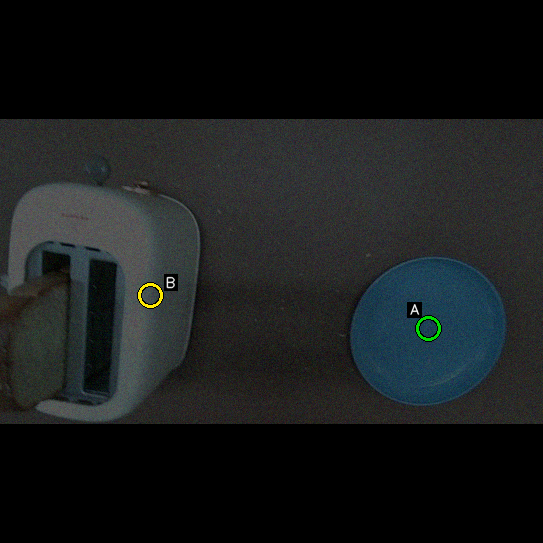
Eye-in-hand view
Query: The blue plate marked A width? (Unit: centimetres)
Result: 20 cm.
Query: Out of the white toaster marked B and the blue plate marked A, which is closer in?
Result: The white toaster.
